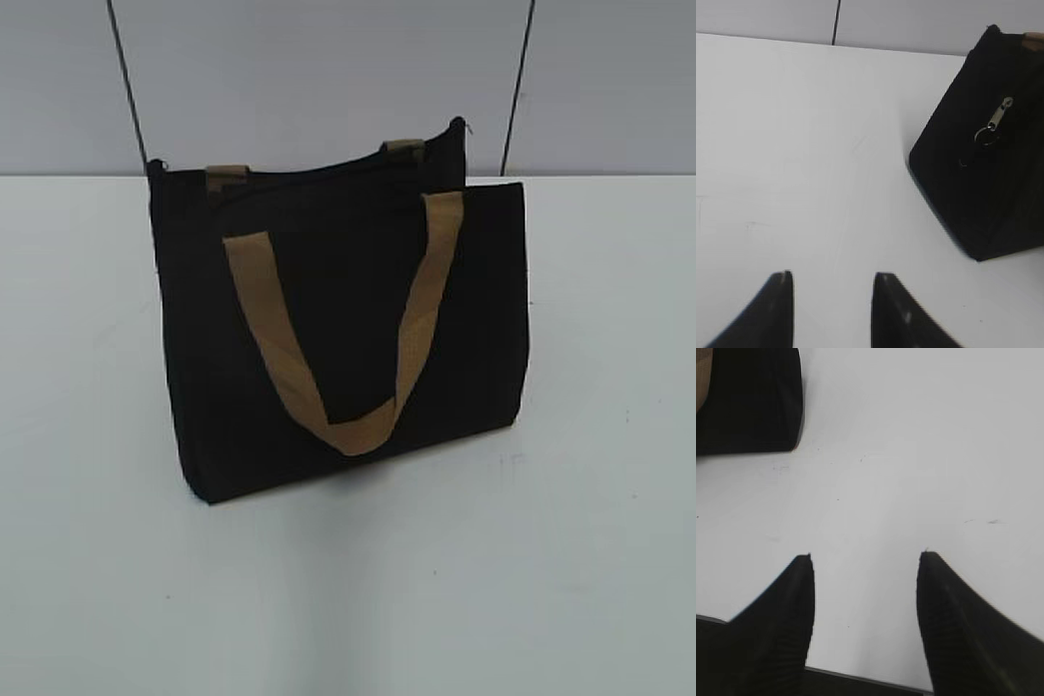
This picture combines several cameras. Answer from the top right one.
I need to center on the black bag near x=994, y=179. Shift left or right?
right
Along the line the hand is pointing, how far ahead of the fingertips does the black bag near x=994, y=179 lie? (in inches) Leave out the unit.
8.9
